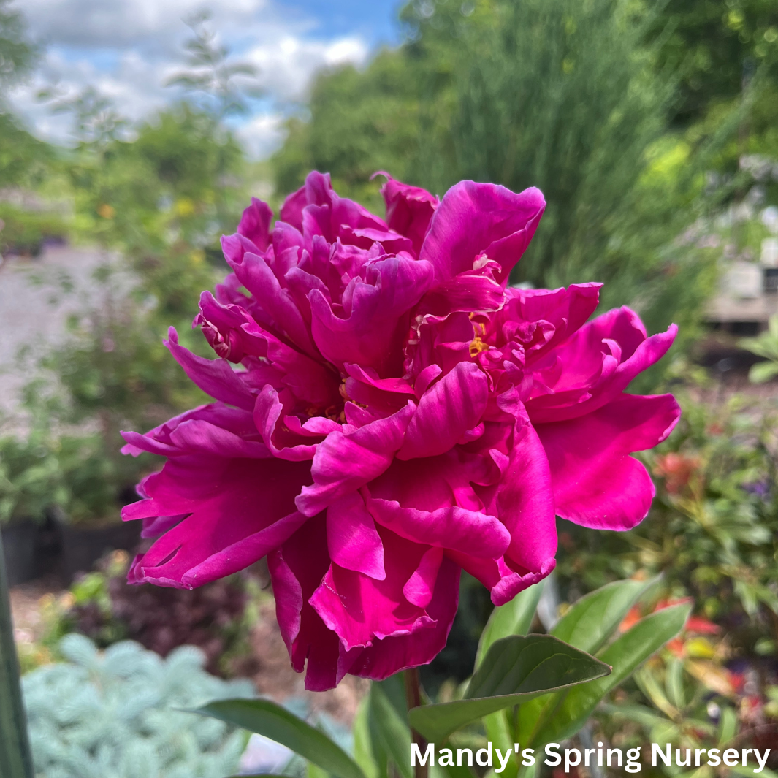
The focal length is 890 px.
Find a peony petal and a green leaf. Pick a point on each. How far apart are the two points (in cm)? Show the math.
Peony petal: at (217, 516), depth ≈ 24.0 cm
Green leaf: at (510, 681), depth ≈ 25.2 cm
Offset in the image plane ≈ 9.5 cm
Depth offset = 25.2 - 24.0 = 1.2 cm
Distance = √(offset in the image plane² + depth offset²) = √(9.5² + 1.2²) = 9.6 cm
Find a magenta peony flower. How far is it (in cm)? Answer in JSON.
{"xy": [395, 421], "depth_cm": 22.6}
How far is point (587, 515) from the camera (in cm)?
23.6
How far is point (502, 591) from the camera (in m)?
0.218
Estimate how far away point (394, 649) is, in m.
0.225
